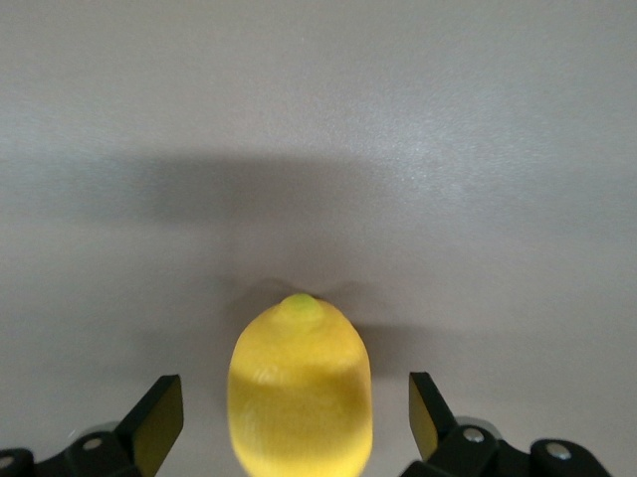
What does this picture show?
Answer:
A yellow lemon on a plain grey surface, between two black gripper fingers.
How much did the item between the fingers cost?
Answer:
I can't tell its price from a photo.
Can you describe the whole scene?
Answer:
A single yellow lemon with a greenish tip sits at the bottom centre of the view, with a black gripper finger on either side. The surface behind it is plain and grey, with soft shadows and a faint shine. Nothing else is visible on the surface.
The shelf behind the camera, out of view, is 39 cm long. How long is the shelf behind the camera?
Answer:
39 cm
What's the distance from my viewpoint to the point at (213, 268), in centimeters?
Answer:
18.5 cm
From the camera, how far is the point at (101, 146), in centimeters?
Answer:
17.5 cm
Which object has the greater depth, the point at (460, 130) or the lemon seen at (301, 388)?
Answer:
the point at (460, 130)
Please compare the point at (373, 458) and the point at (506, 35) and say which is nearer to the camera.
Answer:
the point at (506, 35)
